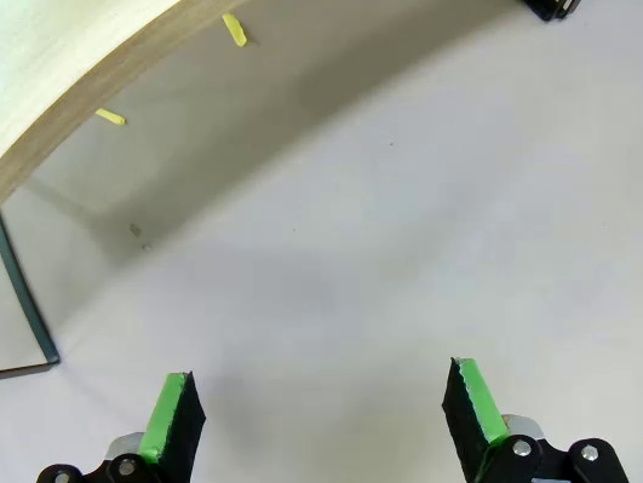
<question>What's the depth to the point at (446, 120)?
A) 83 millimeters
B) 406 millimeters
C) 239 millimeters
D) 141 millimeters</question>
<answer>C</answer>
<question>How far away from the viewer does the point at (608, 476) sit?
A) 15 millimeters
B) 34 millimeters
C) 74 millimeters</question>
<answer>C</answer>
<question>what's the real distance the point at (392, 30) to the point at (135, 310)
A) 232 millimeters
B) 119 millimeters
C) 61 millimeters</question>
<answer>A</answer>
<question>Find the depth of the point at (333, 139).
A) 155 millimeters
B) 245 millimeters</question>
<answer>B</answer>
